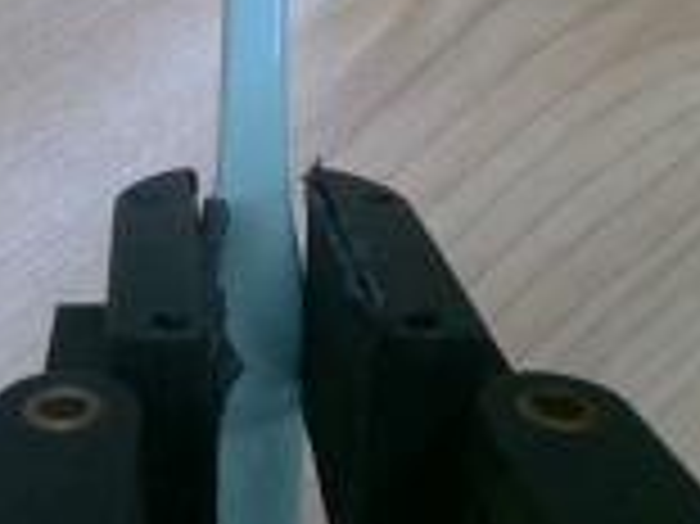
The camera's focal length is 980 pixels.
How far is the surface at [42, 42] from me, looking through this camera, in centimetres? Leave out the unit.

19.5

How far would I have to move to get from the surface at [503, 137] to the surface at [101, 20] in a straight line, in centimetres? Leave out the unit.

8.9

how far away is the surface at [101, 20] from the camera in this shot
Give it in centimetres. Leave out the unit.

19.9

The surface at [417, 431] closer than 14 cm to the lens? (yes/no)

yes

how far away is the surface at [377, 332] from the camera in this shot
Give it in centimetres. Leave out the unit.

8.0

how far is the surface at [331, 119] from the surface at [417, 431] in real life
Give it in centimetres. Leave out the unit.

13.3

